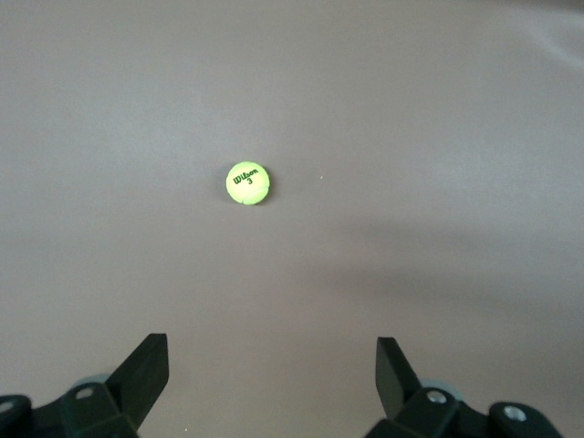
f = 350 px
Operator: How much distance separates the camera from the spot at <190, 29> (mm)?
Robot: I'd estimate 578 mm.
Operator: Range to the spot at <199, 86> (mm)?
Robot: Estimated at 588 mm.
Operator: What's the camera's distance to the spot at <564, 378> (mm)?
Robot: Roughly 655 mm.
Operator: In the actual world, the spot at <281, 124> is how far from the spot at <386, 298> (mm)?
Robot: Best guess: 357 mm.
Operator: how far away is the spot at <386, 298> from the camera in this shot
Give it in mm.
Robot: The camera is 634 mm from the spot at <386, 298>.
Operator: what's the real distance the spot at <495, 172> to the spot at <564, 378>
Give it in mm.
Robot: Close to 411 mm.
